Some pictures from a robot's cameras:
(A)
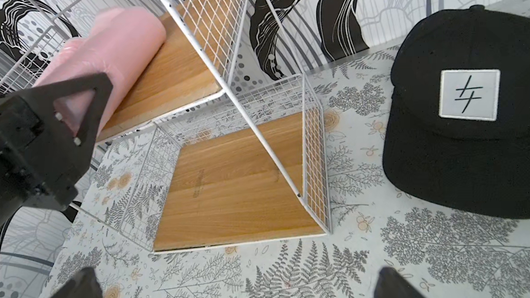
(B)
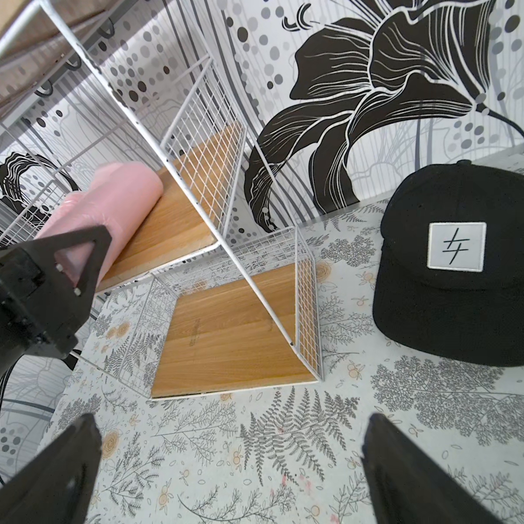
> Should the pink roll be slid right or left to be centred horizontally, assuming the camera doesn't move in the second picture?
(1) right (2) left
(1) right
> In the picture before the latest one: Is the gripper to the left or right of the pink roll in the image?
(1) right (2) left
(1) right
